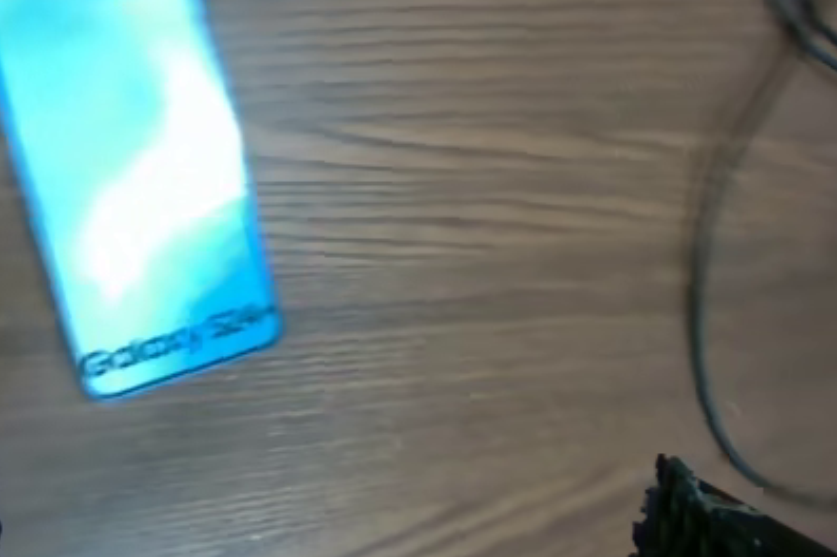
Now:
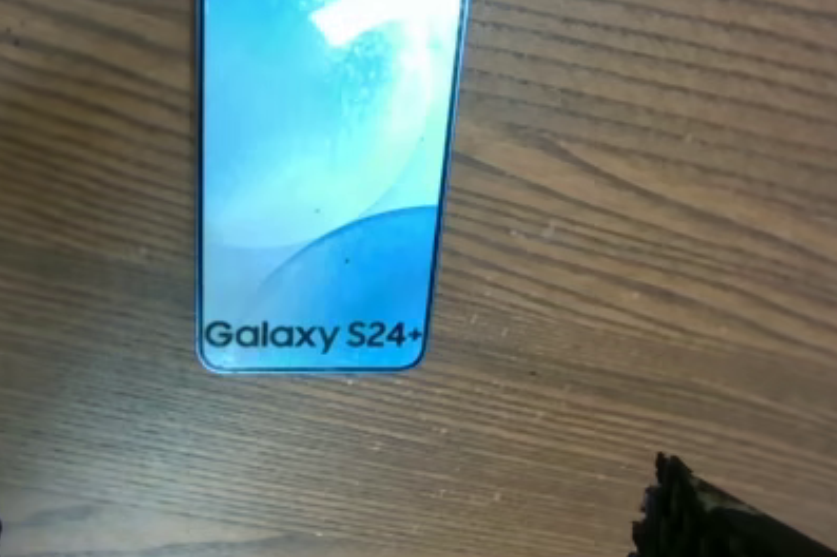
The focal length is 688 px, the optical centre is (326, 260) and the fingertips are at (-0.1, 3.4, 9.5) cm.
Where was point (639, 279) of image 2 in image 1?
[431, 215]
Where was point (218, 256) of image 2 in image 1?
[72, 292]
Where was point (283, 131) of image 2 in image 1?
[94, 171]
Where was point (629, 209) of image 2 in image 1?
[397, 162]
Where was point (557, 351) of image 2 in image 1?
[394, 294]
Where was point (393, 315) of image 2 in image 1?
[240, 299]
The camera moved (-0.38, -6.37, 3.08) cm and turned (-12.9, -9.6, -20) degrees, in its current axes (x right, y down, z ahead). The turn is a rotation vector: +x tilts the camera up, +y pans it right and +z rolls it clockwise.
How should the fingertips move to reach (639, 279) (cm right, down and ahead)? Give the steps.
Same point in image 1: (431, 215)
Lens distortion: small
Without the rotation = (431, 215) rotated by (12.9, 9.6, 20) degrees = (596, 116)
Disparity in y = 116 - 279 = -163 px
Pixels from centre = 116 - 260 = -144 px
Depth = (focal length × move down - pixels from centre × move ahead) / disparity = (688 × (-6.37) - (-144) × 3.08) / (-163) = (-4382.56 - (-443.52)) / (-163) = -3939.04 / (-163) = 24.2 cm
Right of the camera = (x - centre x) × depth / focal length = (639 - 326) × 24.2 / 688 = 11.0 cm
Down from the camera = (y - centre y) × depth / focal length = (279 - 260) × 24.2 / 688 = 0.7 cm
From the fingertips = (right, down, depth) - fingertips = (11.0, 0.7, 24.2) - (-0.1, 3.4, 9.5) = (11.1, -2.7, 14.7) cm
If I closed now, would that point be between the fingertips? no
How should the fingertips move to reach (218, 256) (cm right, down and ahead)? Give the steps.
Same point in image 1: (72, 292)
Lens distortion: small
Without the rotation = (72, 292) rotated by (12.9, 9.6, 20) degrees = (220, 72)
Disparity in y = 72 - 256 = -184 px
Pixels from centre = 72 - 260 = -188 px
Depth = (focal length × move down - pixels from centre × move ahead) / disparity = (688 × (-6.37) - (-188) × 3.08) / (-184) = (-4382.56 - (-579.04)) / (-184) = -3803.52 / (-184) = 20.7 cm
Right of the camera = (x - centre x) × depth / focal length = (218 - 326) × 20.7 / 688 = -3.2 cm
Down from the camera = (y - centre y) × depth / focal length = (256 - 260) × 20.7 / 688 = -0.1 cm
From the fingertips = (right, down, depth) - fingertips = (-3.2, -0.1, 20.7) - (-0.1, 3.4, 9.5) = (-3.1, -3.5, 11.2) cm
If I closed now, would that point be between the fingertips? no
